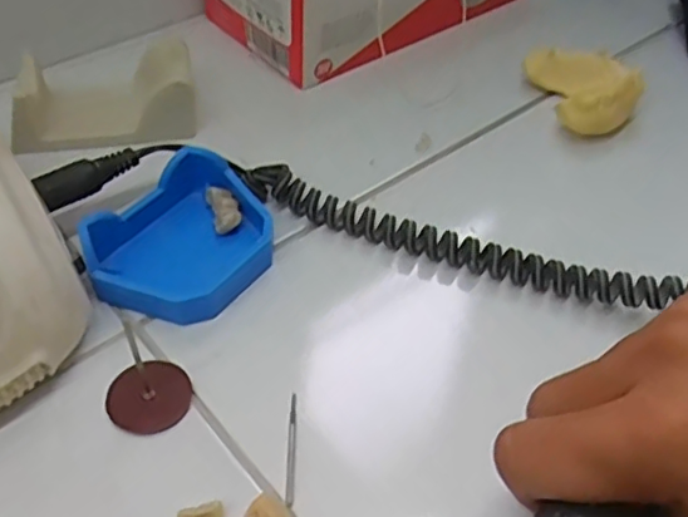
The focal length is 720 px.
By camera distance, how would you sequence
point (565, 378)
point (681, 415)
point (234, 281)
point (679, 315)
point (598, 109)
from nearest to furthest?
point (681, 415)
point (679, 315)
point (565, 378)
point (234, 281)
point (598, 109)

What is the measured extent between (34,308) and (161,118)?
0.142 m

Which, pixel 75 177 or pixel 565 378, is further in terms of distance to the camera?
pixel 75 177

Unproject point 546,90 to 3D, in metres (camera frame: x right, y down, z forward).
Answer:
(0.117, -0.097, 0.415)

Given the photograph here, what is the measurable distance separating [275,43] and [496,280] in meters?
0.190

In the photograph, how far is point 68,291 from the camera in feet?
0.863

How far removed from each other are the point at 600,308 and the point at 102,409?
205 millimetres

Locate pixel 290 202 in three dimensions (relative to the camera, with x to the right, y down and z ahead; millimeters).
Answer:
(-25, -26, 334)

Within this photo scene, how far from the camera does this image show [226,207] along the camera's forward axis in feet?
1.061

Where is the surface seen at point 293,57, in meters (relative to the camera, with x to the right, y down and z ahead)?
(-0.028, -0.111, 0.394)

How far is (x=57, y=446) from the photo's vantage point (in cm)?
25.0

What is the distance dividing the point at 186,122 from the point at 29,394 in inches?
6.38

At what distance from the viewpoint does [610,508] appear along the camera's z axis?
202 mm

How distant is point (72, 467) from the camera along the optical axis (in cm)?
24.6

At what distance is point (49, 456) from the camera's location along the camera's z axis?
24.7 cm

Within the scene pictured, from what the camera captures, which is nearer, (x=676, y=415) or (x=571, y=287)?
(x=676, y=415)

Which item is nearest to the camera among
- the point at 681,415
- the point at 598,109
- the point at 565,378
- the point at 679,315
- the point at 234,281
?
the point at 681,415

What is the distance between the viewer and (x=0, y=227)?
24.3 cm

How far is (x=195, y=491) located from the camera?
248 mm

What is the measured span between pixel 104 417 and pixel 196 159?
0.123 meters

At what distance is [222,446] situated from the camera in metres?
0.259

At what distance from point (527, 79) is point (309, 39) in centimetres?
13.0

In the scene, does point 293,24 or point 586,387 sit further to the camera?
point 293,24
